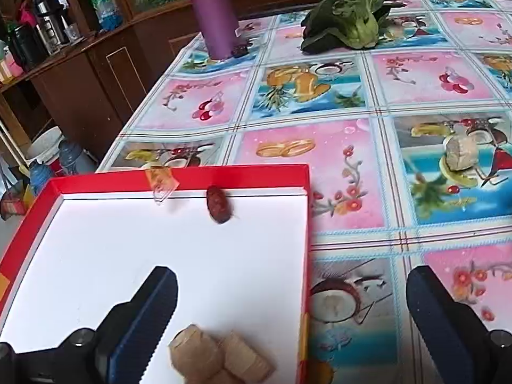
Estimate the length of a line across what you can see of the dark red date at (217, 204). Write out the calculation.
Real span ≈ 2.9 cm
Opposite edges: (212, 186), (224, 223)
Apparent span = √((224 − 212)² + (223 − 186)²) = 39 px
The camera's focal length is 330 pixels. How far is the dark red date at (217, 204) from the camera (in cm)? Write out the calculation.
Depth = focal length × real span ÷ apparent span = 330 × 2.9 ÷ 39 = 24.5 cm
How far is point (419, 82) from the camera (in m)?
0.33
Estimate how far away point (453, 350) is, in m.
0.07
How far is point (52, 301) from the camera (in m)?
0.20
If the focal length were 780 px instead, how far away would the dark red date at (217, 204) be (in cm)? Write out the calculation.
Depth = focal length × real span ÷ apparent span = 780 × 2.9 ÷ 39 = 58.0 cm
